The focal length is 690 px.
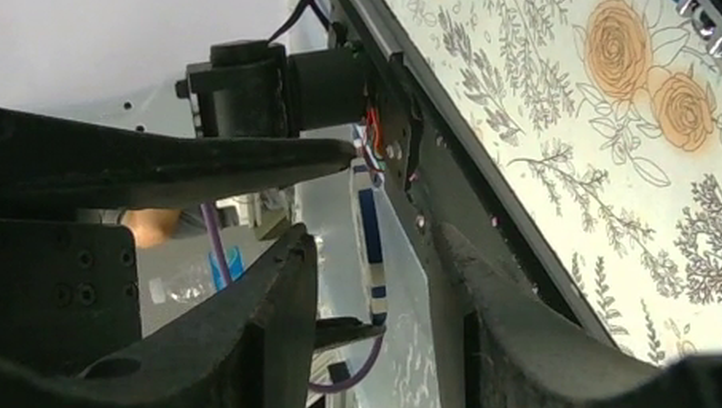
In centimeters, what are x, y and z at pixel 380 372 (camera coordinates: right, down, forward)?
(2.1, 17.5, 74.2)

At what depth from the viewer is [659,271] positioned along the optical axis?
0.870 feet

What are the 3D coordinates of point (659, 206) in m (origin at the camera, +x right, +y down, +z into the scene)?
(0.112, 0.001, 0.257)

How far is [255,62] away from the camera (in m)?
0.50

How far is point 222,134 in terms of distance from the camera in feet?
1.63

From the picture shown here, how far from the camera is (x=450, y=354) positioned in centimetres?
10.6

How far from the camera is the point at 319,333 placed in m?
0.16

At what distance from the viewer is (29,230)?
0.18m

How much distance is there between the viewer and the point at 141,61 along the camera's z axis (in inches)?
32.42

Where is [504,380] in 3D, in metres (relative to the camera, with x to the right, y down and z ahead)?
(0.013, 0.016, 0.066)

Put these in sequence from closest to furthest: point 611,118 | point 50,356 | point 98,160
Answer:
point 98,160
point 50,356
point 611,118

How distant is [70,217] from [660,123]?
19.8 cm

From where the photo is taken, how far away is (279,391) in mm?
96

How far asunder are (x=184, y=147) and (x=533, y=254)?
0.25 metres

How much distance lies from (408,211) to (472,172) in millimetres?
123

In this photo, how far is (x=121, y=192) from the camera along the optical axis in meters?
0.16

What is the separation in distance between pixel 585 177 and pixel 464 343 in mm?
226

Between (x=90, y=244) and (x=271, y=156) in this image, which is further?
(x=90, y=244)

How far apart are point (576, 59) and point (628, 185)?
5.8 centimetres

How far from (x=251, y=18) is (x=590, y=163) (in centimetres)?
62.4

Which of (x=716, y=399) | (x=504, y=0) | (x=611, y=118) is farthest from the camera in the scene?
(x=504, y=0)

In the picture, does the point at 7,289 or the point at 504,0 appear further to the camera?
the point at 504,0

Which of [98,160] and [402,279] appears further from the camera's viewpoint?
[402,279]
